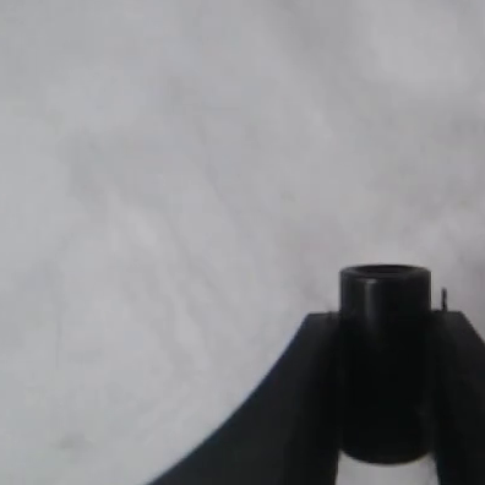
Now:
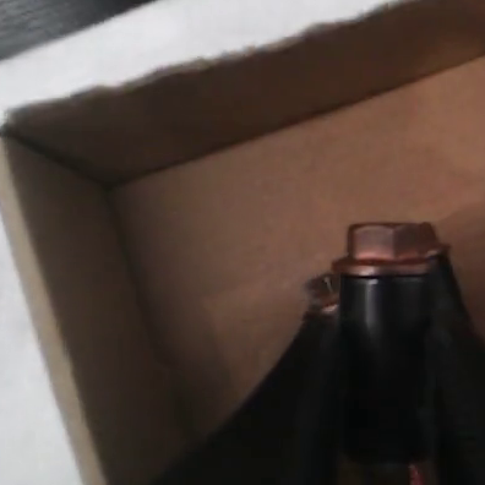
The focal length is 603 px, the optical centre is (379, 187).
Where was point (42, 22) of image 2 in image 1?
out of view
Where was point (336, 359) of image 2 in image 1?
on the gripper
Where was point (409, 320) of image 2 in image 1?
moved
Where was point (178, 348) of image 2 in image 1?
out of view
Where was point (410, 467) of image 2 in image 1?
moved
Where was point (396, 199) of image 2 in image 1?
out of view
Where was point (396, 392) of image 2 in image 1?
moved
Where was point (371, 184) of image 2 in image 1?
out of view
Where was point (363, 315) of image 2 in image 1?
moved
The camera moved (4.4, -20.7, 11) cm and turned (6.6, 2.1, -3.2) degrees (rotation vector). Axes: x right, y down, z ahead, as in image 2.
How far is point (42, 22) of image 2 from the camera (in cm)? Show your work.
Match in image 1: out of view, so can't triangulate
Depth by eye ≈ 17.0 cm
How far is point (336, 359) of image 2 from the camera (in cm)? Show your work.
Match in image 1: it moves with the camera, so can't triangulate
Depth by eye ≈ 10.0 cm
